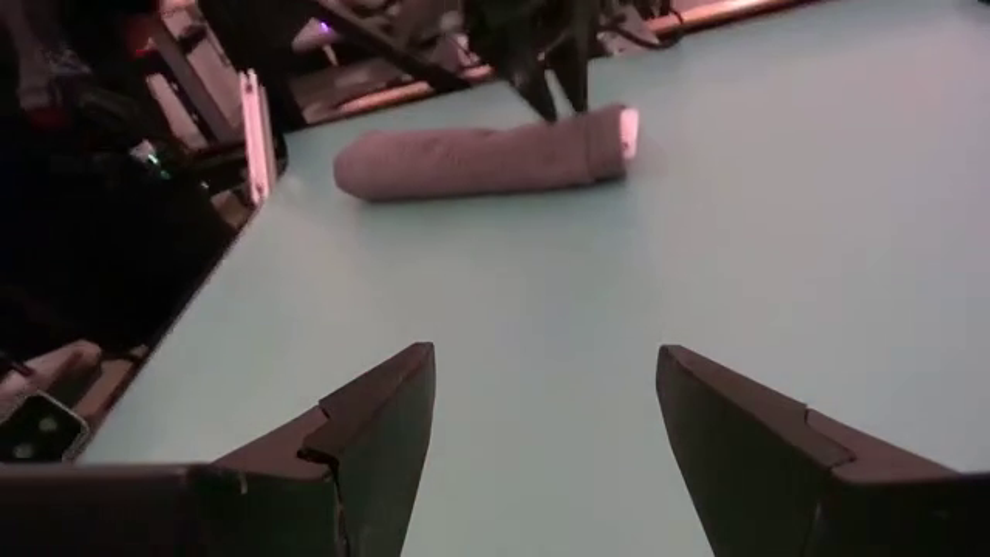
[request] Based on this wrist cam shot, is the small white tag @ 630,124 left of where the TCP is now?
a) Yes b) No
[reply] b) No
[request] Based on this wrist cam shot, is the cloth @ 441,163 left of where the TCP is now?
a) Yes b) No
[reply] a) Yes
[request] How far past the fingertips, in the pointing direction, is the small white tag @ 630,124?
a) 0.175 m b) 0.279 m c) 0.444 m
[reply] b) 0.279 m
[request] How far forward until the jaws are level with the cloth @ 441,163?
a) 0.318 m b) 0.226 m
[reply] a) 0.318 m
